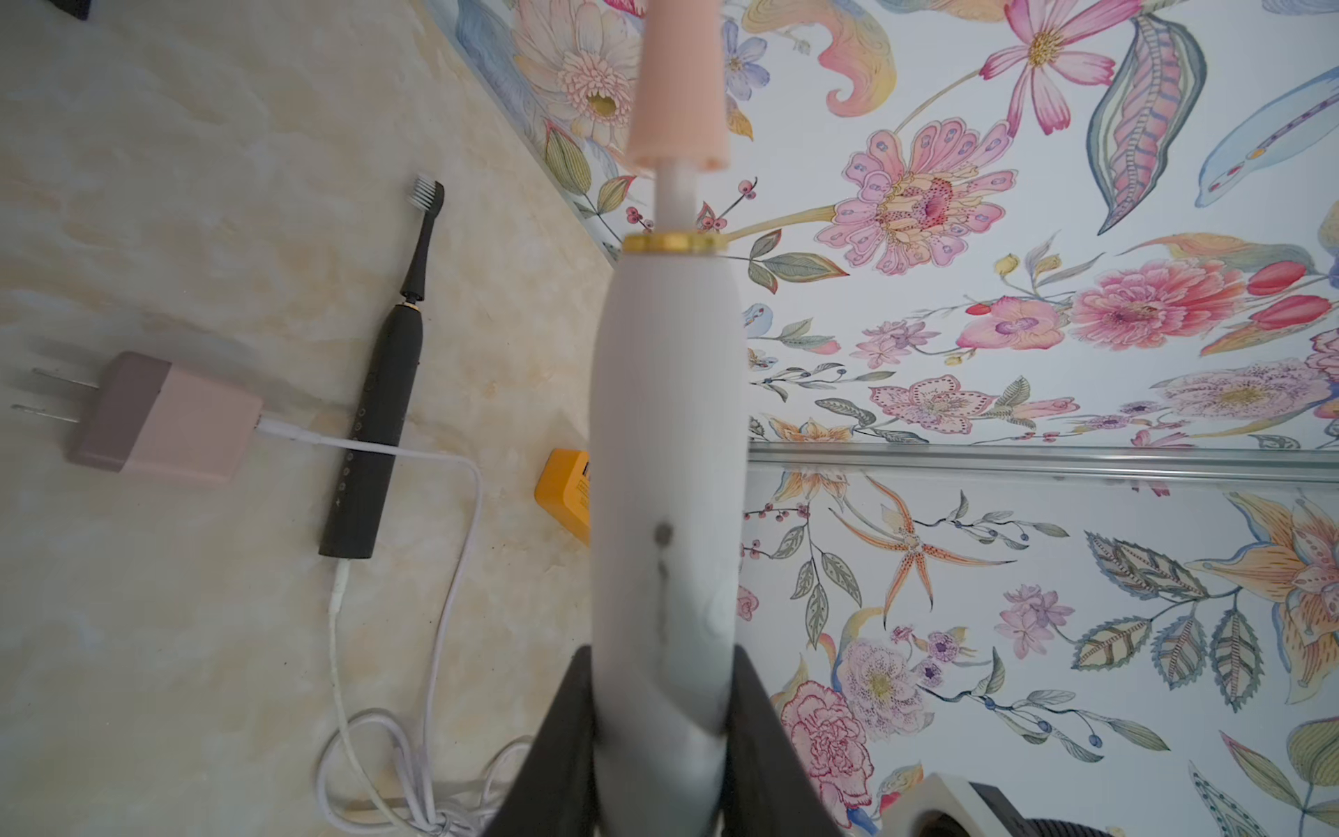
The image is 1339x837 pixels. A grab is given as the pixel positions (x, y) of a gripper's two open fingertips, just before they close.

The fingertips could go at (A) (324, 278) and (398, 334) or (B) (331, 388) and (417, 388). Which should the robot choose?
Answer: B

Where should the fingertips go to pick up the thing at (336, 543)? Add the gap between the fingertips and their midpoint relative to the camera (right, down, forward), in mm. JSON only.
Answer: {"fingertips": [[351, 329], [421, 372]], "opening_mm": 46, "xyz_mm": [-163, -31, 279]}

